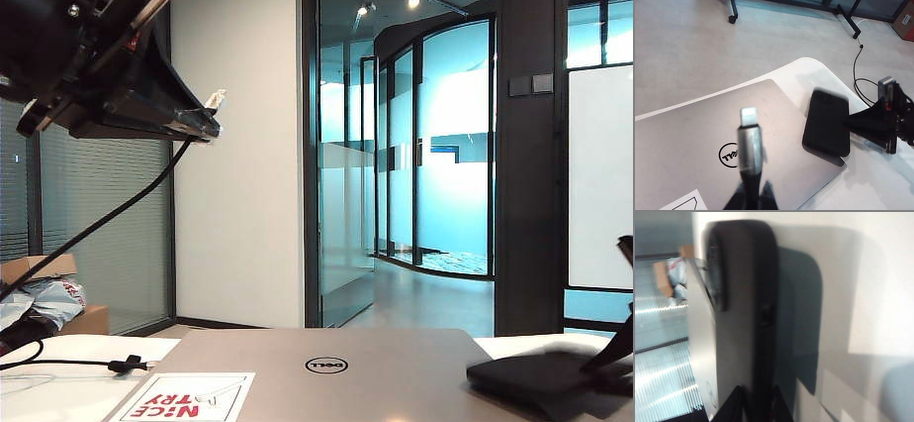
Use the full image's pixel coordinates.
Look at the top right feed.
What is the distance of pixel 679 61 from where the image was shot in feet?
4.511

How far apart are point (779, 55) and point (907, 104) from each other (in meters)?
1.398

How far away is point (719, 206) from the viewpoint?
28.4 cm

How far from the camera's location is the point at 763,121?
38.9 centimetres

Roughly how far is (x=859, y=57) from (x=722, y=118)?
1941mm

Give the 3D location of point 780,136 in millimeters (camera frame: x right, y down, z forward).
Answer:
(10, 54, 380)

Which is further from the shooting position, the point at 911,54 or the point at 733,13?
the point at 911,54

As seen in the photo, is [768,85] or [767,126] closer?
[767,126]

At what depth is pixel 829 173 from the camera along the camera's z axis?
36.2cm

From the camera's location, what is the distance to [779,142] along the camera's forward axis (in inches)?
14.61

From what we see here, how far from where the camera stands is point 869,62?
79.90 inches

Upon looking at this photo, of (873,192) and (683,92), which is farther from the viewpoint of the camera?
(683,92)

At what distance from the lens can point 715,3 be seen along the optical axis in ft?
6.314

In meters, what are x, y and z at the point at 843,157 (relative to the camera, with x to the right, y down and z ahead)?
(0.129, 0.097, 0.415)

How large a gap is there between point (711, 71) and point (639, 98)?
42.3cm

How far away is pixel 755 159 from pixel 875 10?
10.090 feet

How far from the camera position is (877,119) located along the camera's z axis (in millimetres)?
403
